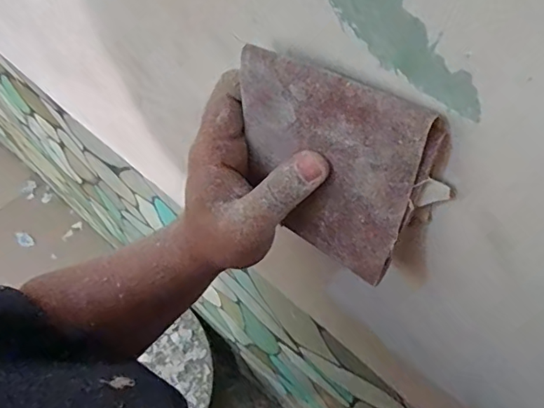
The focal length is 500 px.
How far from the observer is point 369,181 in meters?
0.255

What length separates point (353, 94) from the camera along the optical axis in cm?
21.9

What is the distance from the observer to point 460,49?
17.9 centimetres

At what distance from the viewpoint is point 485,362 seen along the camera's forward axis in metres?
0.345

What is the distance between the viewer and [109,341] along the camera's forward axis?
0.370m

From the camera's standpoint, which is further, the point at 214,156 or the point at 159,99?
the point at 159,99

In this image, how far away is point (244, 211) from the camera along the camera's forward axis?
10.68 inches

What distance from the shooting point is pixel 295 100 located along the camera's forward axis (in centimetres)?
24.2

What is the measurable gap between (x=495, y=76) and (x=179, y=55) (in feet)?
0.749

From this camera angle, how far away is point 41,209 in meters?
1.836

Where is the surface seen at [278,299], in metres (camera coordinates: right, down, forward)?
(0.008, 0.121, 0.627)

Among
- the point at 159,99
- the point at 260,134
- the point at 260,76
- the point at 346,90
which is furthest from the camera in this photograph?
the point at 159,99

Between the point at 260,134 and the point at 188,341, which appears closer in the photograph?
the point at 260,134

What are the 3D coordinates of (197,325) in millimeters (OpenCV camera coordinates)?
(-185, 301, 1225)

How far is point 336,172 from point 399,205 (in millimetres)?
37

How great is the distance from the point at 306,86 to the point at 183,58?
144 mm

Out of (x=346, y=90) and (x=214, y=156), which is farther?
(x=214, y=156)

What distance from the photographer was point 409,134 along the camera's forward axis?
0.211 meters

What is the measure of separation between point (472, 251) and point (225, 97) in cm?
15.7

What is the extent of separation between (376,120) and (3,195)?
1.923 m

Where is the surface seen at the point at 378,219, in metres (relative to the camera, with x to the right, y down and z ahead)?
(0.058, 0.008, 0.266)

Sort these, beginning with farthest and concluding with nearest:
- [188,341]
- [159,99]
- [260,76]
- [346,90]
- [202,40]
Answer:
1. [188,341]
2. [159,99]
3. [202,40]
4. [260,76]
5. [346,90]
